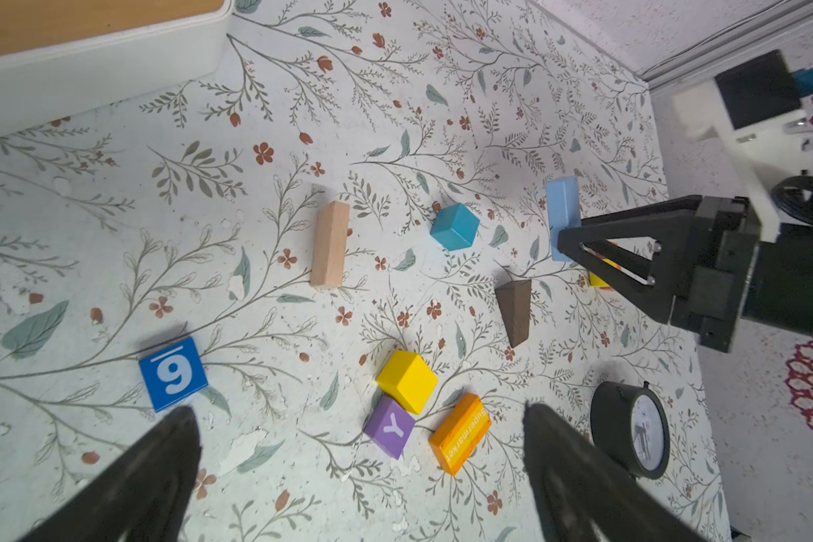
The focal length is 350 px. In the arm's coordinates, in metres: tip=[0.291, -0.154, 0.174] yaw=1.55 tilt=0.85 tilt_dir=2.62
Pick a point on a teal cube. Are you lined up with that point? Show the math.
Teal cube: pixel (455, 225)
Spot straight below the gripper: (240, 363)
Gap right in the image ≈ 0.176 m
Gap up in the image ≈ 0.104 m
Image right, in the arm's axes = (cos(yaw), sin(yaw)) = (cos(1.55), sin(1.55)) = (0.021, 1.000)
Image up, in the arm's axes = (-sin(yaw), cos(yaw)) = (-1.000, 0.021)
Move = gap right × image right + gap up × image up = 0.176 × (0.021, 1.000) + 0.104 × (-1.000, 0.021) = (-0.100, 0.178) m
Goal = tip + move = (0.291, -0.154) + (-0.100, 0.178) = (0.191, 0.024) m
Length of the move = √((-0.100)² + 0.178²) = 0.204 m
Lined up (within 0.02 m)? 0.204 ≥ 0.02, so no
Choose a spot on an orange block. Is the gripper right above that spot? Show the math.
Orange block: pixel (455, 440)
Spot straight below the gripper: (240, 363)
Gap right in the image ≈ 0.175 m
Gap up in the image ≈ -0.066 m
Image right, in the arm's axes = (cos(yaw), sin(yaw)) = (cos(1.55), sin(1.55)) = (0.021, 1.000)
Image up, in the arm's axes = (-sin(yaw), cos(yaw)) = (-1.000, 0.021)
Move = gap right × image right + gap up × image up = 0.175 × (0.021, 1.000) + (-0.066) × (-1.000, 0.021) = (0.070, 0.174) m
Goal = tip + move = (0.291, -0.154) + (0.070, 0.174) = (0.361, 0.020) m
Length of the move = √(0.070² + 0.174²) = 0.188 m
Lined up (within 0.02 m)? 0.188 ≥ 0.02, so no
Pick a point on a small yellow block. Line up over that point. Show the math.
Small yellow block: pixel (407, 378)
Spot straight below the gripper: (240, 363)
Gap right in the image ≈ 0.116 m
Gap up in the image ≈ -0.015 m
Image right, in the arm's axes = (cos(yaw), sin(yaw)) = (cos(1.55), sin(1.55)) = (0.021, 1.000)
Image up, in the arm's axes = (-sin(yaw), cos(yaw)) = (-1.000, 0.021)
Move = gap right × image right + gap up × image up = 0.116 × (0.021, 1.000) + (-0.015) × (-1.000, 0.021) = (0.017, 0.116) m
Goal = tip + move = (0.291, -0.154) + (0.017, 0.116) = (0.308, -0.038) m
Length of the move = √(0.017² + 0.116²) = 0.117 m
Already lined up (within 0.02 m)? 0.117 ≥ 0.02, so no
